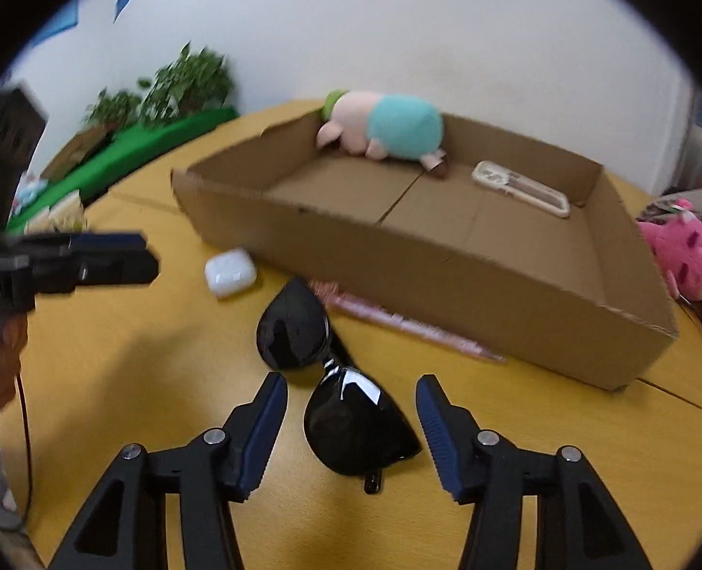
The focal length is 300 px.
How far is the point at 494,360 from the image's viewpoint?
0.18m

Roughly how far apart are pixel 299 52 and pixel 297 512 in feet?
3.95

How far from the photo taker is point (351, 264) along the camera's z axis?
7.59 inches

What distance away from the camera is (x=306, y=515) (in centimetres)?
11.9

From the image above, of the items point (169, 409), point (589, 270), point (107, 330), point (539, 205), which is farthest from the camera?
point (539, 205)

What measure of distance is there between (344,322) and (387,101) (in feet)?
1.03

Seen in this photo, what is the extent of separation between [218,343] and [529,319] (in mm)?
210

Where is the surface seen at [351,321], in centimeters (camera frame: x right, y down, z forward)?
(0.0, 2.7, 21.3)

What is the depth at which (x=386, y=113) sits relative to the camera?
34.6cm

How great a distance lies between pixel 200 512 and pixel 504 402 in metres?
0.18

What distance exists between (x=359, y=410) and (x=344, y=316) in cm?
9.8

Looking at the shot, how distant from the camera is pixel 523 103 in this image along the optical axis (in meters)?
0.63

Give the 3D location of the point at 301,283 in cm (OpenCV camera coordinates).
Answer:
(-3.1, -0.1, 18.3)

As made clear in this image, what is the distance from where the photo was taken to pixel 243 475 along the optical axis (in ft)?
0.21

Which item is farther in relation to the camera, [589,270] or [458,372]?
[589,270]

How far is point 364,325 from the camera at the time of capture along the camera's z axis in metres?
0.21

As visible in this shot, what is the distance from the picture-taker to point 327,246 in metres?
0.19

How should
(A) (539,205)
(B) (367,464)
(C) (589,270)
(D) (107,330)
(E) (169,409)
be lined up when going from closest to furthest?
1. (B) (367,464)
2. (E) (169,409)
3. (D) (107,330)
4. (C) (589,270)
5. (A) (539,205)

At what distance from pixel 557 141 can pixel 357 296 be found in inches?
34.03

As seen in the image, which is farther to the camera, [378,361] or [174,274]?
[174,274]

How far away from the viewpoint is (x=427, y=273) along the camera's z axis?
16.6cm

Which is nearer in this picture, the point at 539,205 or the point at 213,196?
the point at 213,196

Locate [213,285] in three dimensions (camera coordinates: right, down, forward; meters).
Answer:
(-0.111, -0.001, 0.222)
